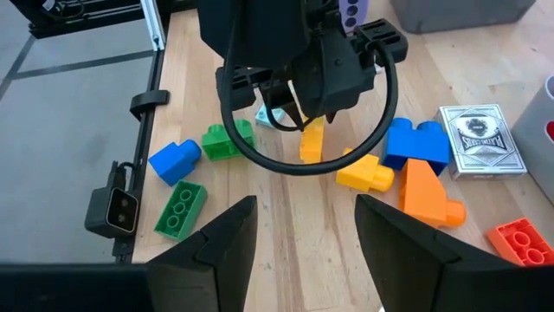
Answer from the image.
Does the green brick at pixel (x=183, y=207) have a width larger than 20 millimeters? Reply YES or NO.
YES.
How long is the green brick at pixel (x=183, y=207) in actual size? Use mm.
64
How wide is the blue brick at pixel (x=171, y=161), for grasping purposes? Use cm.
5.7
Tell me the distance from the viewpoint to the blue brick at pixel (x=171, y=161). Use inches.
13.1
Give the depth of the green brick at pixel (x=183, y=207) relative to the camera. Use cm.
31.1
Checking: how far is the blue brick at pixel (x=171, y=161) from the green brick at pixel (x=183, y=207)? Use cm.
5.9
